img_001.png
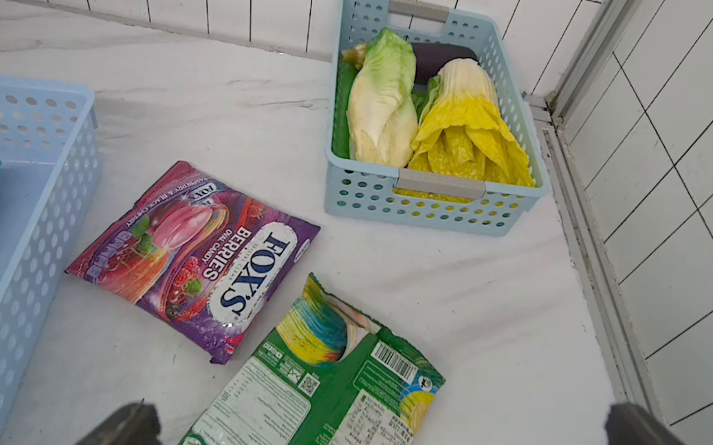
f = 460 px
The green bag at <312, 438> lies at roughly 33.8 cm from the camera.
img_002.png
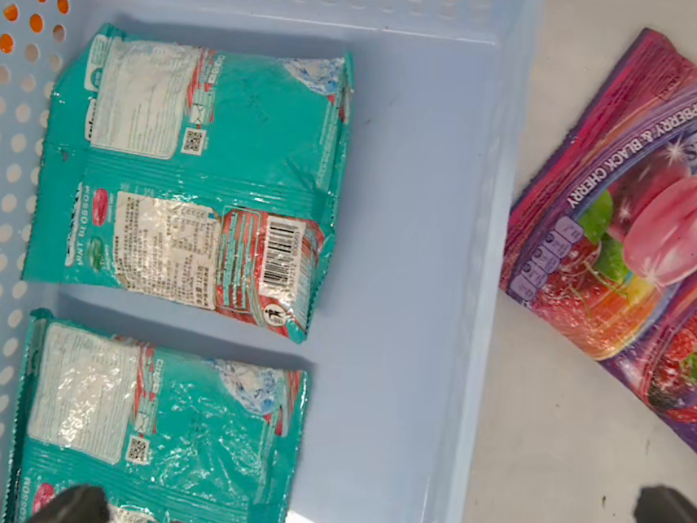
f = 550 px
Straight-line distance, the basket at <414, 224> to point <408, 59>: 7.9 cm.
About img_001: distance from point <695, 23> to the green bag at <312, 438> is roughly 50.8 cm
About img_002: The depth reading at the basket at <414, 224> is 27.8 cm.
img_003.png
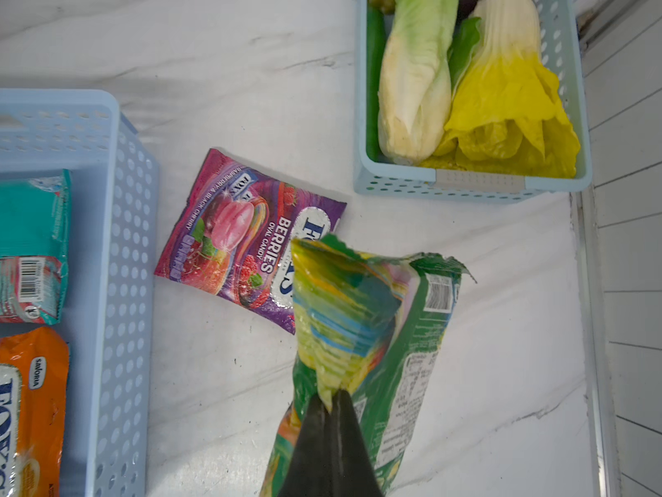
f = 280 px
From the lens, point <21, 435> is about 21.8 cm away.
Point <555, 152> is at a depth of 25.0 cm.
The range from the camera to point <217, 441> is 26.3 cm.
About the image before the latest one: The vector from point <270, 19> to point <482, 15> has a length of 11.5 cm.
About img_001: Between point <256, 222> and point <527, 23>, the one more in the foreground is point <256, 222>.
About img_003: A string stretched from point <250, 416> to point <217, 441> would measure 3.6 cm.
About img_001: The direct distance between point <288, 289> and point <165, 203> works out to 12.9 cm.
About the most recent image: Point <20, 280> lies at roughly 23.6 cm from the camera.
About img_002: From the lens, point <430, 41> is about 26.9 cm away.
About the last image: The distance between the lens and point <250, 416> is 26.9 cm.
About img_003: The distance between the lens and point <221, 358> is 27.5 cm.
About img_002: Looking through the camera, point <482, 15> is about 24.1 cm away.
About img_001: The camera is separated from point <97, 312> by 37.7 cm.
